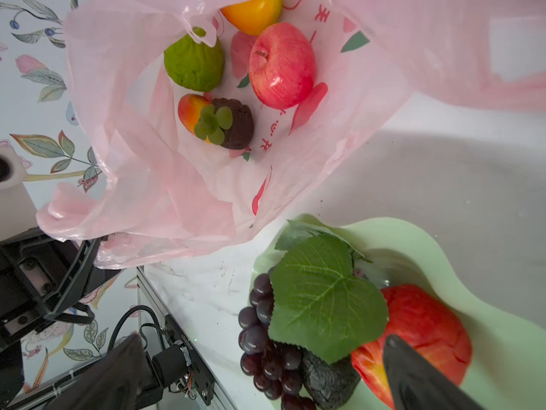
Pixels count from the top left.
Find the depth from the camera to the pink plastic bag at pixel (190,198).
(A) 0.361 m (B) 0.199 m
B
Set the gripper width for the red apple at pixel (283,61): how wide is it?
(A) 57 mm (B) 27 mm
A
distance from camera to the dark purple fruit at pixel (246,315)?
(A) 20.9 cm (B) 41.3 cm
A
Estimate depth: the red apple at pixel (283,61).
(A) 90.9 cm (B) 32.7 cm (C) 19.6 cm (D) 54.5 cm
C
